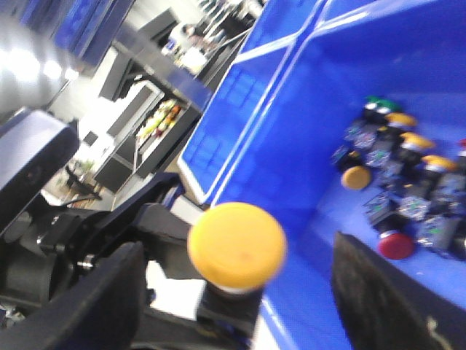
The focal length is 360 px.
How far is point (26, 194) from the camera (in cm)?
18.8
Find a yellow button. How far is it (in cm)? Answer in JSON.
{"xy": [237, 242], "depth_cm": 14.5}
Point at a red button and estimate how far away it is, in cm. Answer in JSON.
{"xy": [395, 247], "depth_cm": 40.0}
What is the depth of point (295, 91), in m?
0.544
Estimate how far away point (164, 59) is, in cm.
97.6
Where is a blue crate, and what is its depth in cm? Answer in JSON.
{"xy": [398, 50], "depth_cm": 42.8}
